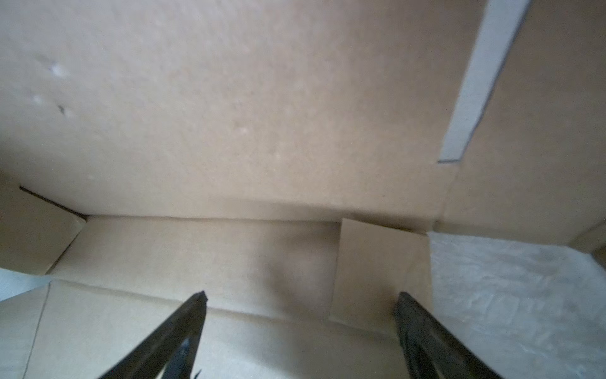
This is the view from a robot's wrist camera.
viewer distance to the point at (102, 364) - 15.0cm
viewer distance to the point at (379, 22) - 4.5cm
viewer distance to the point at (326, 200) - 10.6cm
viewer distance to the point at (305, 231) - 13.1cm
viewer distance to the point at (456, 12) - 4.3cm
